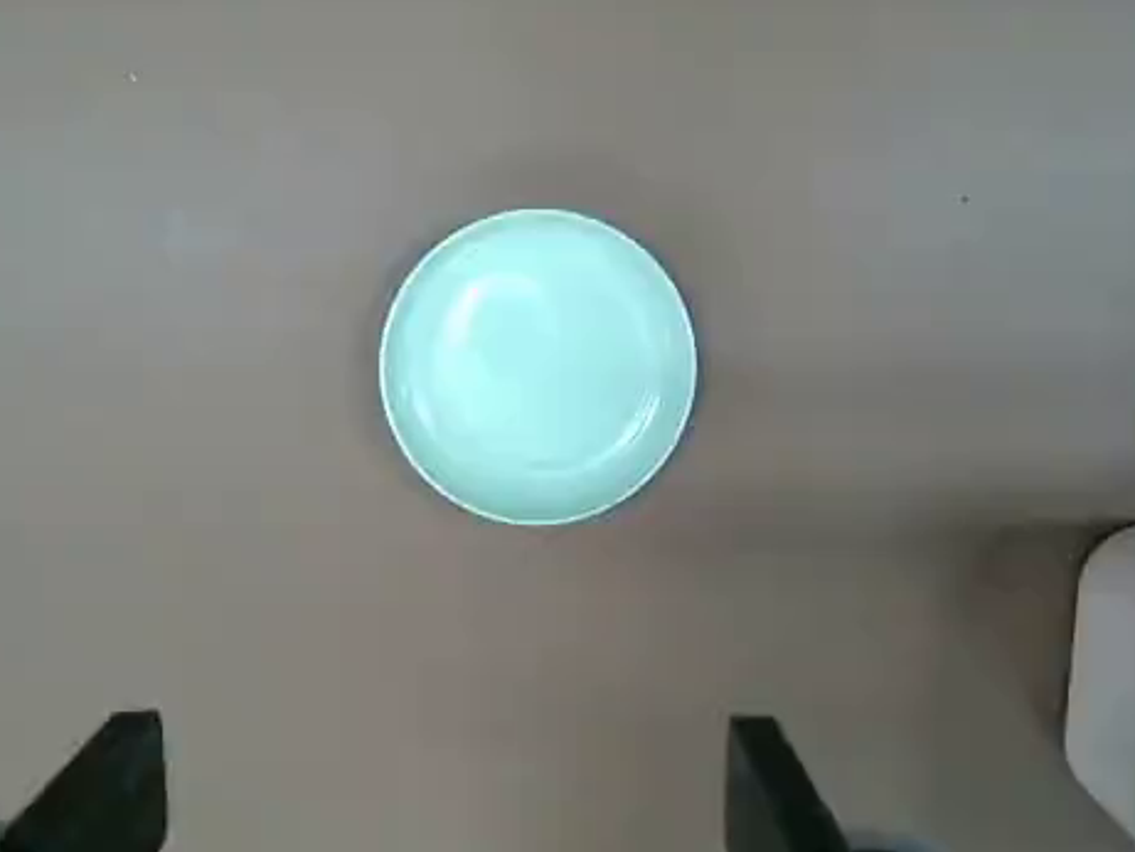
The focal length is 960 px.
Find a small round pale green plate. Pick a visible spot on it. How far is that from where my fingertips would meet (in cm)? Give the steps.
Where the fingertips would meet: pixel (451, 730), depth ≈ 15.6 cm
Small round pale green plate: pixel (537, 370), depth ≈ 61.4 cm
Ahead = object depth - fingertip depth = 61.4 - 15.6 = 45.8 cm
Right of the fingertips ≈ 3.2 cm
Down from the fingertips ≈ -8.2 cm
Total distance = √(ahead² + right² + down²) = √(45.8² + 3.2² + (-8.2)²) = 46.6 cm
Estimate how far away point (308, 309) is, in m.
0.62
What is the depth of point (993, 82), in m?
0.60
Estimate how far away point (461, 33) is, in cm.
59.7
